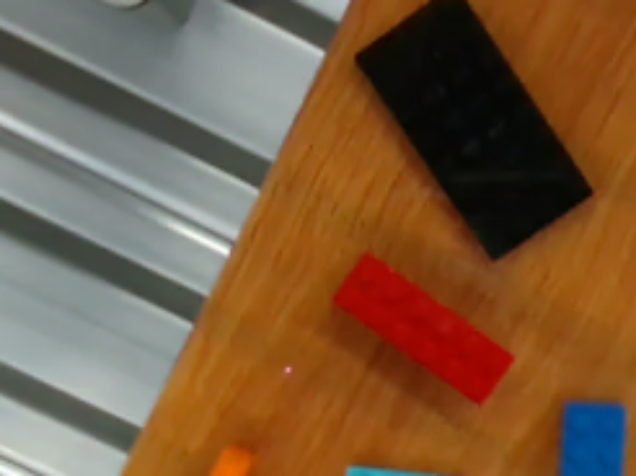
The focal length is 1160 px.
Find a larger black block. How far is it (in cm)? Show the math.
Location: (440, 73)
Opposite edges: (404, 21), (542, 228)
Apparent size = √((542 − 404)² + (228 − 21)²) = 249 px
True size ≈ 6.3 cm
Depth = focal length × true size ÷ apparent size = 1160 × 6.3 ÷ 249 = 29.3 cm
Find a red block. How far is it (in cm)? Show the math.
Location: (412, 319)
Opposite edges: (350, 276), (497, 382)
Apparent size = √((497 − 350)² + (382 − 276)²) = 181 px
True size ≈ 4.7 cm
Depth = focal length × true size ÷ apparent size = 1160 × 4.7 ÷ 181 = 30.1 cm
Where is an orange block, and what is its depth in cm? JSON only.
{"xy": [233, 466], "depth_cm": 30.5}
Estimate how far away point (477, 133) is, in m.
0.301
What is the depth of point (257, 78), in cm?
30.4
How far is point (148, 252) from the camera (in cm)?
30.9
